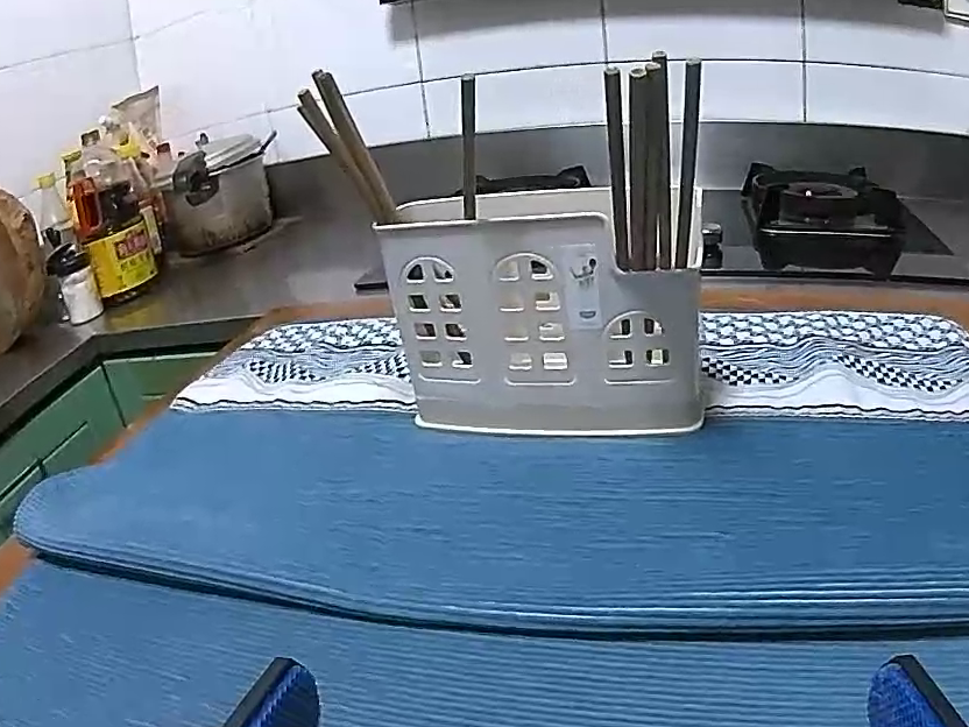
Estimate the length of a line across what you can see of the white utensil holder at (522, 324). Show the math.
True size ≈ 15.4 cm
Edge pixels: (537, 193), (542, 434)
Size in pixels = sqrt((542 - 537)^2 + (434 - 193)^2) = 241 px
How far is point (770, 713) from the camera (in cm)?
27.5
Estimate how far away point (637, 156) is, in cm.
31.9
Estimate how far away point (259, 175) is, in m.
1.13
